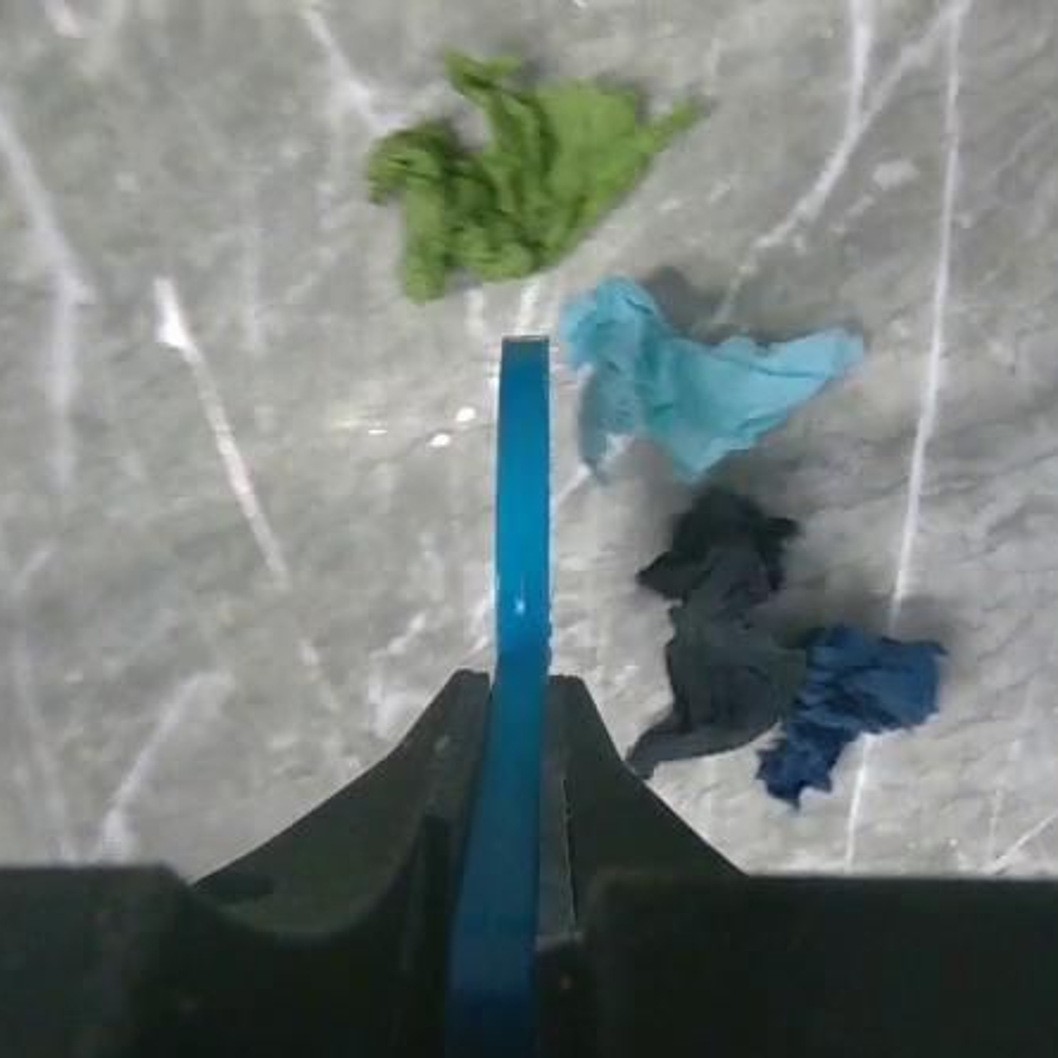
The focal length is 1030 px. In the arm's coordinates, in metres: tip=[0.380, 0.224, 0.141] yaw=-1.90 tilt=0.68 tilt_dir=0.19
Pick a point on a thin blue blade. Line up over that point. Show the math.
Thin blue blade: at (486, 1016)
Going straight down, the gripper lands at: (729, 504)
Gap right in the picture ~ 0.025 m, after correcting for the viewing angle (in raw pixels, the point is left of the landing spot)
Gap up in the picture ~ -0.001 m
Picture right, in the arm's axes = (cos(yaw), sin(yaw)) = (cos(-1.90), sin(-1.90)) = (-0.323, -0.946)
Picture up, in the arm's axes = (-sin(yaw), cos(yaw)) = (0.946, -0.323)
Move = gap right * picture right + gap up * picture up = 0.025 * (-0.323, -0.946) + (-0.001) * (0.946, -0.323) = (-0.009, -0.023) m
Target = tip + move = (0.380, 0.224) + (-0.009, -0.023) = (0.371, 0.201) m
Length of the move = sqrt((-0.009)**2 + (-0.023)**2) = 0.025 m
Lined up before moving (within 0.02 m)? 0.025 >= 0.02, so no
